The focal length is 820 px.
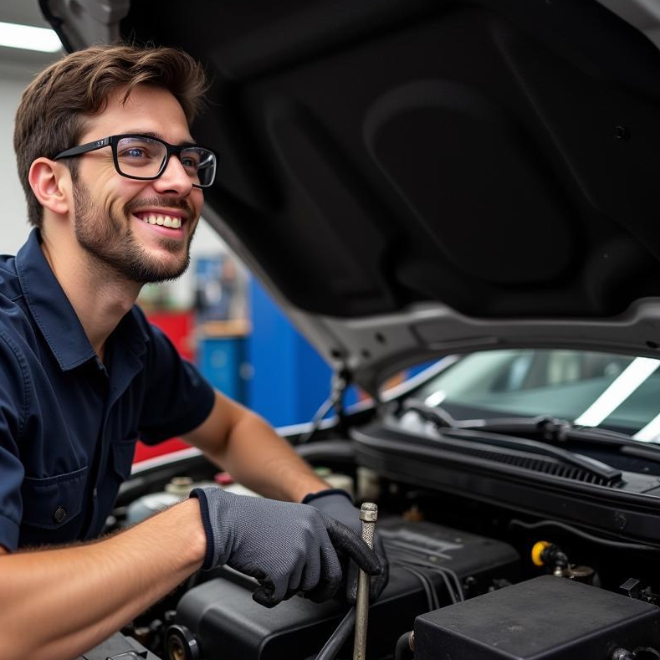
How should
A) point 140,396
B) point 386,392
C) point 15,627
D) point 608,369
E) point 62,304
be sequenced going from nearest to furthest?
point 15,627 → point 62,304 → point 140,396 → point 608,369 → point 386,392

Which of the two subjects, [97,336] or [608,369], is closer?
[97,336]

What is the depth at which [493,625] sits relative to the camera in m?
1.16

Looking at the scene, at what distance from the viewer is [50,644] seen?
991mm

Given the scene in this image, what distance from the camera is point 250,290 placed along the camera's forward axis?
595 cm

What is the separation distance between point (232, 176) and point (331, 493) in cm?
78

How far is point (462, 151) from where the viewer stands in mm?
1575

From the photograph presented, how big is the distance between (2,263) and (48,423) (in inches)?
14.7

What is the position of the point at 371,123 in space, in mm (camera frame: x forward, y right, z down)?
(1635, 82, -408)

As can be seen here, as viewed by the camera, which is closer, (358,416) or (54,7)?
(54,7)

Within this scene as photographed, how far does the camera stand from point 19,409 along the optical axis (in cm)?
123

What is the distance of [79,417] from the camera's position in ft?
4.75

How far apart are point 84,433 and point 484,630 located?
768mm

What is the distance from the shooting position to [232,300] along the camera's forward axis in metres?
9.47

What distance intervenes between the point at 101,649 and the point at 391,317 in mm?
1150

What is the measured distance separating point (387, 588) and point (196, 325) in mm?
7277

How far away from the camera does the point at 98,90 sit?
4.82 ft

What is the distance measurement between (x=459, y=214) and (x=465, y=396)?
725 millimetres

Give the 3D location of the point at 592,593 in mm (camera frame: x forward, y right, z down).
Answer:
(1307, 417, 418)

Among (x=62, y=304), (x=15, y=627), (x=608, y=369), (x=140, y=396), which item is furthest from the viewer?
(x=608, y=369)

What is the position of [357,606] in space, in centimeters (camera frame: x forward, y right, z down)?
(127, 4, 43)

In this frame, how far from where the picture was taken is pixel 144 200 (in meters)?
1.46

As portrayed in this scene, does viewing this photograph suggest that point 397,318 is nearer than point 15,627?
No
